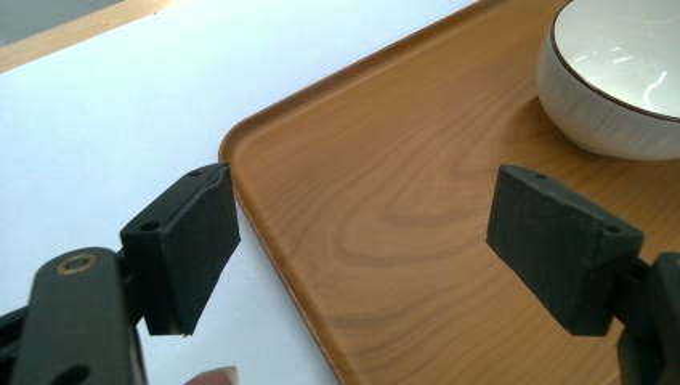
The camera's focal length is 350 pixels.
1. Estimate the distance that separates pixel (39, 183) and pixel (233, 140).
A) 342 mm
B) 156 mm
B
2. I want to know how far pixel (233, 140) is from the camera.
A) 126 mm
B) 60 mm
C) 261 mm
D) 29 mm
C
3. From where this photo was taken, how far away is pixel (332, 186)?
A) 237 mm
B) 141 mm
A
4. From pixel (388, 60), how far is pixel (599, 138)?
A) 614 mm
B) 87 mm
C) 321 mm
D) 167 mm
D
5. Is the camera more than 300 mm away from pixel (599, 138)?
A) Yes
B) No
B
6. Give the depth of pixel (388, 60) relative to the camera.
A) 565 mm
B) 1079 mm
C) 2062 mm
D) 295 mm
D
